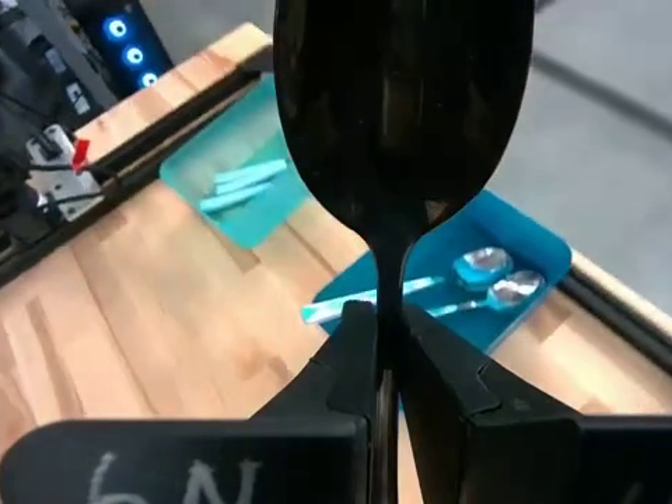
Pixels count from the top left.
The dark spoon at (399, 112) is at a depth of 0.08 metres.
Point (436, 473) is at a depth of 0.07 metres.
Point (88, 185) is at a depth of 0.57 metres.
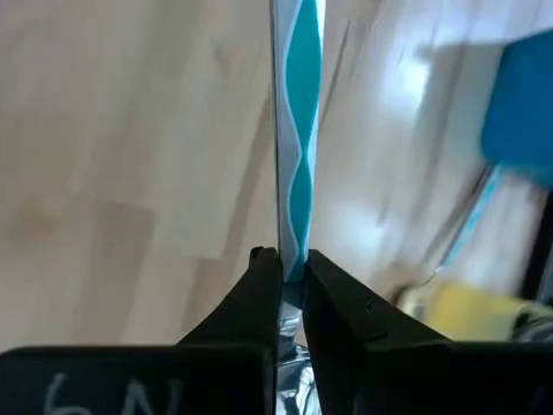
The wavy light-blue handle at (293, 138) is at a depth of 0.09 metres.
Point (271, 269) is at a depth of 0.09 metres.
Point (98, 330) is at a depth of 0.18 metres.
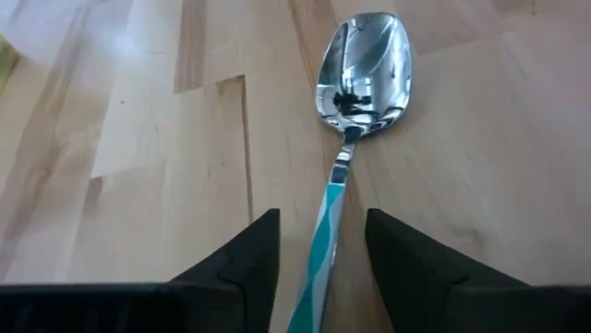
Point (467, 261) is at a depth of 0.07 metres.
Point (349, 102) is at a depth of 0.12 metres.
The single spoon at (351, 139) is at a depth of 0.11 metres.
